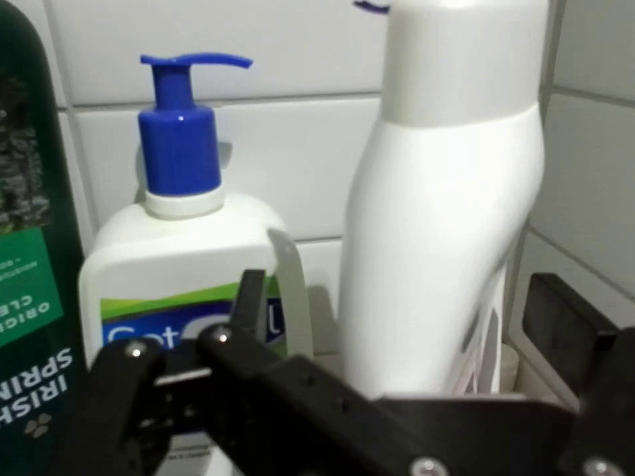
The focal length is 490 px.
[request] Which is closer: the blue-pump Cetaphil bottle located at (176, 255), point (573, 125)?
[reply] the blue-pump Cetaphil bottle located at (176, 255)
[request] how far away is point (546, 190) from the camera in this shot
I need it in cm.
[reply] approx. 25.2 centimeters
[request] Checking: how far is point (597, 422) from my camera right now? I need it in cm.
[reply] approx. 7.9 centimeters
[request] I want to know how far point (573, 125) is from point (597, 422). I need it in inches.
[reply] approx. 7.3 inches
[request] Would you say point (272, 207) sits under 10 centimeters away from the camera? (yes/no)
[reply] no
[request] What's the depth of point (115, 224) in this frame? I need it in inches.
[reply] approx. 8.1 inches
